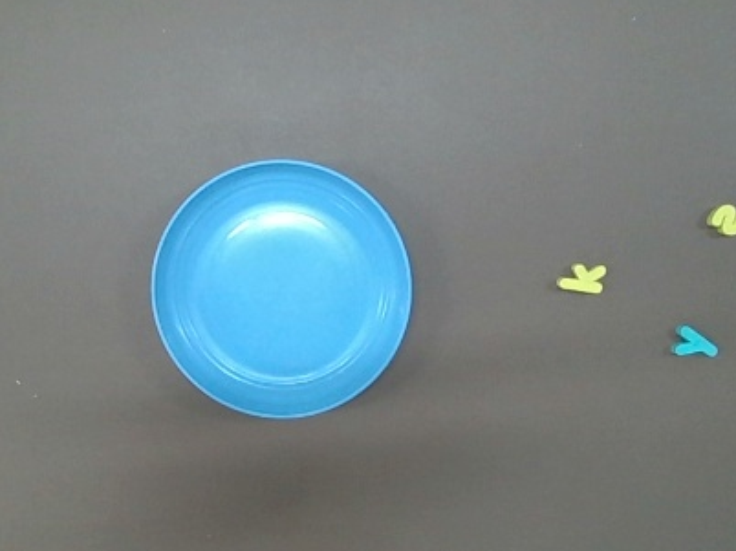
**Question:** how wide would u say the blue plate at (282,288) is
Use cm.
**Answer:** 19.8 centimetres

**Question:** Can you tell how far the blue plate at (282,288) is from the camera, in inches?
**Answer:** 21.8 inches

